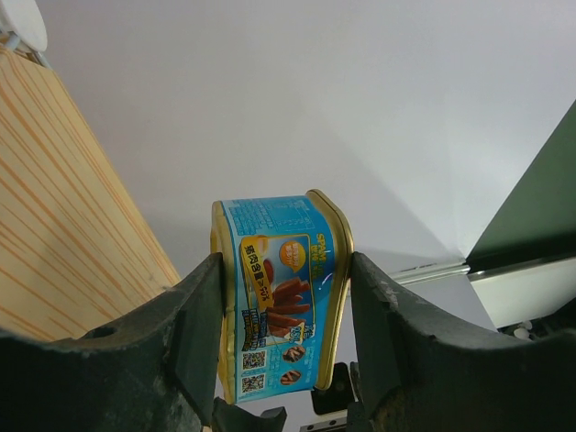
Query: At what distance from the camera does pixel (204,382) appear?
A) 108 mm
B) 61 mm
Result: A
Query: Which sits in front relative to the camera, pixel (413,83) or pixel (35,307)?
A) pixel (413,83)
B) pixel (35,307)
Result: B
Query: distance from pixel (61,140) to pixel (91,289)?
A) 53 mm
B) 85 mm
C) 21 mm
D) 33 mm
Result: B
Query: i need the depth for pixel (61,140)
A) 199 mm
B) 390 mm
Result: A
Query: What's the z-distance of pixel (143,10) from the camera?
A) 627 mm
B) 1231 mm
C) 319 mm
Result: C
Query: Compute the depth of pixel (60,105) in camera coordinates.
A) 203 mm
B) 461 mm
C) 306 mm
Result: A
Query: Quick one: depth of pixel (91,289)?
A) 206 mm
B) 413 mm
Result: A
